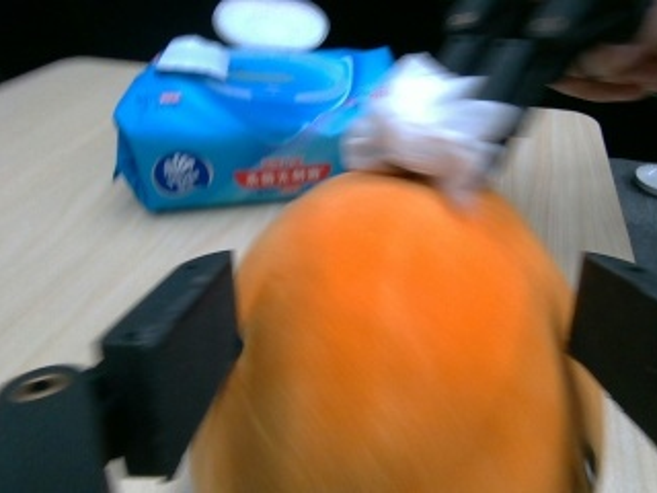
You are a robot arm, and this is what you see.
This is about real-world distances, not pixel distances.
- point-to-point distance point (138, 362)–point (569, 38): 5.5 in
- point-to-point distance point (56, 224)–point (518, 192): 12.3 in
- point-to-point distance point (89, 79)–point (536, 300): 21.6 in
